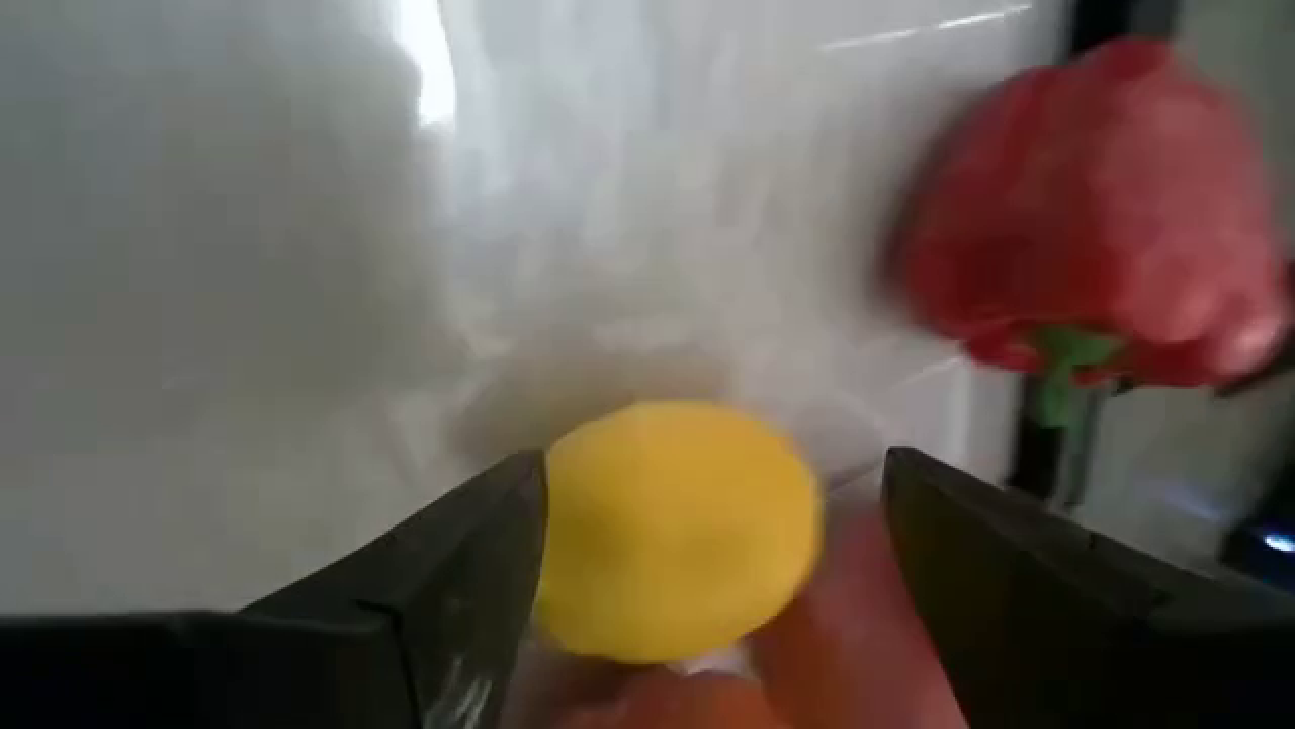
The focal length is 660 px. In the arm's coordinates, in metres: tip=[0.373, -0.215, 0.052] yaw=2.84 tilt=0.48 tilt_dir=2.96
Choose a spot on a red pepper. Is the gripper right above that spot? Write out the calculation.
Red pepper: pixel (1095, 241)
Going straight down, the gripper lands at: (665, 441)
Error right in the image ≈ 0.085 m
Error up in the image ≈ 0.036 m
Image right, in the arm's axes = (cos(yaw), sin(yaw)) = (cos(2.84), sin(2.84)) = (-0.955, 0.297)
Image up, in the arm's axes = (-sin(yaw), cos(yaw)) = (-0.297, -0.955)
Move = error right × image right + error up × image up = 0.085 × (-0.955, 0.297) + 0.036 × (-0.297, -0.955) = (-0.092, -0.009) m
Target = tip + move = (0.373, -0.215) + (-0.092, -0.009) = (0.281, -0.224) m
Distance to move = √((-0.092)² + (-0.009)²) = 0.092 m
Lined up (within 0.02 m)? 0.092 ≥ 0.02, so no
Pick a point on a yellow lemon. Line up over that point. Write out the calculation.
Yellow lemon: pixel (678, 531)
Going straight down, the gripper lands at: (665, 441)
Error right in the image ≈ -0.002 m
Error up in the image ≈ -0.014 m
Image right, in the arm's axes = (cos(yaw), sin(yaw)) = (cos(2.84), sin(2.84)) = (-0.955, 0.297)
Image up, in the arm's axes = (-sin(yaw), cos(yaw)) = (-0.297, -0.955)
Move = error right × image right + error up × image up = -0.002 × (-0.955, 0.297) + (-0.014) × (-0.297, -0.955) = (0.006, 0.013) m
Target = tip + move = (0.373, -0.215) + (0.006, 0.013) = (0.379, -0.202) m
Distance to move = √(0.006² + 0.013²) = 0.014 m
Already lined up (within 0.02 m)? 0.014 < 0.02, so yes
